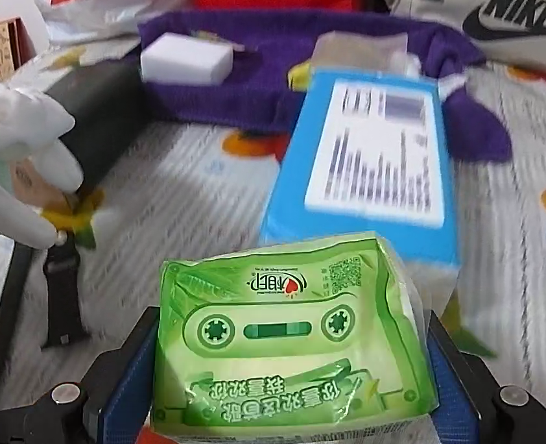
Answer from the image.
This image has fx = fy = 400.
When you look at this picture and think about how far things are from the camera, which would you say is nearer, the blue-and-white tissue box at <373, 165> or the spot at pixel <386, 435>?
spot at pixel <386, 435>
The black strap at <62, 295> or the spot at pixel <392, 286>, farther from camera?
black strap at <62, 295>
What distance separates the cassette at <292, 341> from the camera? Report lengths in inches. A rough figure will do. Number only.
4
